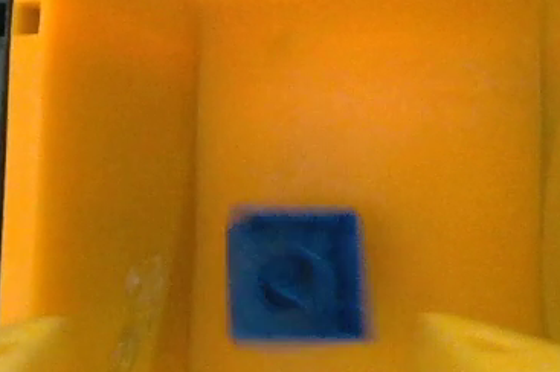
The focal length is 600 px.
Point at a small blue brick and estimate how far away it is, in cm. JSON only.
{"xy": [296, 276], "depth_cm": 15.2}
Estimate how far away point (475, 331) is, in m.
0.082
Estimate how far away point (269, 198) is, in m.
0.179
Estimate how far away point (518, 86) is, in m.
0.160
